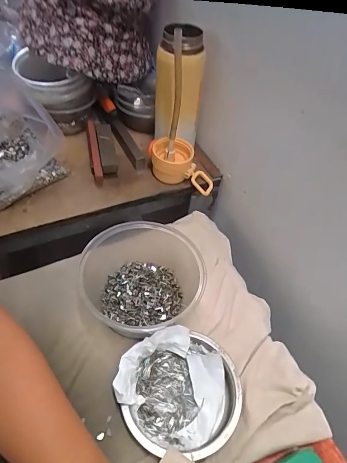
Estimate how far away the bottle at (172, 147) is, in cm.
45.9
